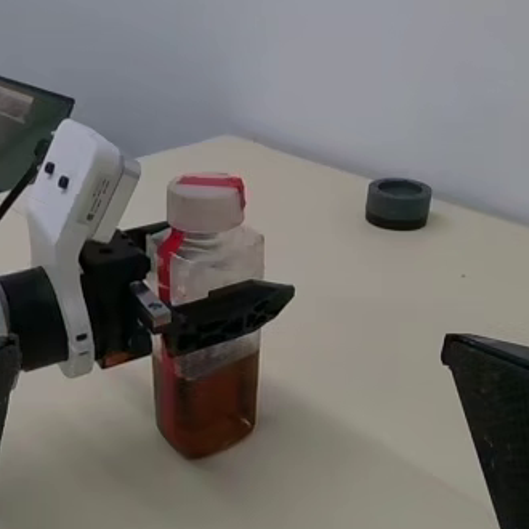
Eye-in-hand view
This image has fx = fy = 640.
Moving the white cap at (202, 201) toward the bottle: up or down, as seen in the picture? Down
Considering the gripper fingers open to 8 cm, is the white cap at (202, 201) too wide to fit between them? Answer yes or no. No
